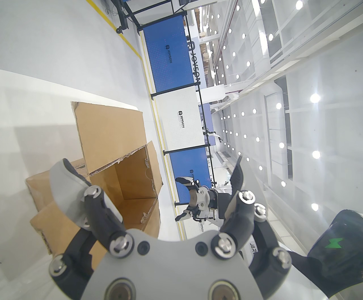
Between the point at (185,4) and the box at (110,134), which is further from where the shot was taken? Tell me briefly.
The point at (185,4) lies farther out.
Between the point at (320,136) and the point at (256,130), which is further from where the shot was taken? Tell me briefly.
The point at (256,130) lies farther out.
Between the point at (43,178) and the point at (174,232), which is further from where the shot was taken? Tell me briefly.
The point at (174,232) lies farther out.
Between the point at (242,136) and the point at (230,192), which is further from where the shot was taken? Tell me briefly.
The point at (242,136) lies farther out.
